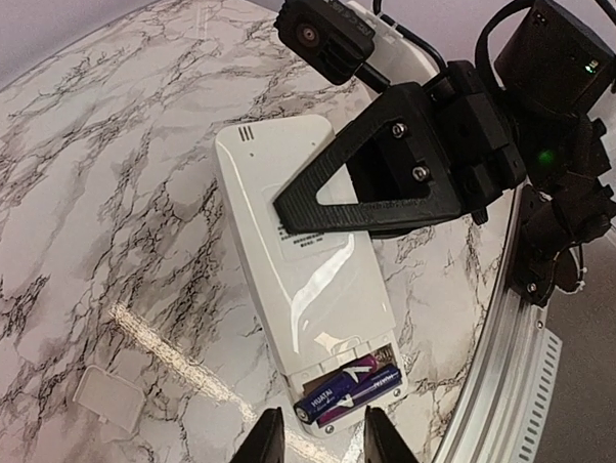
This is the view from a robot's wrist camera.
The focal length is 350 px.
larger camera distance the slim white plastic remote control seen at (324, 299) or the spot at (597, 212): The spot at (597, 212)
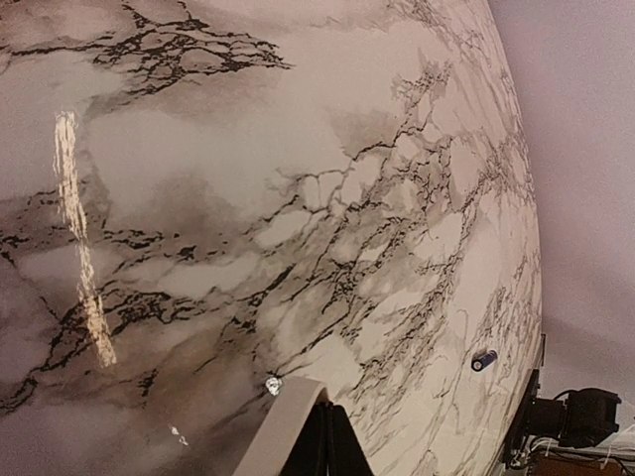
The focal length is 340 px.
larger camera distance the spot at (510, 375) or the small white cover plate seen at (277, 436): The spot at (510, 375)
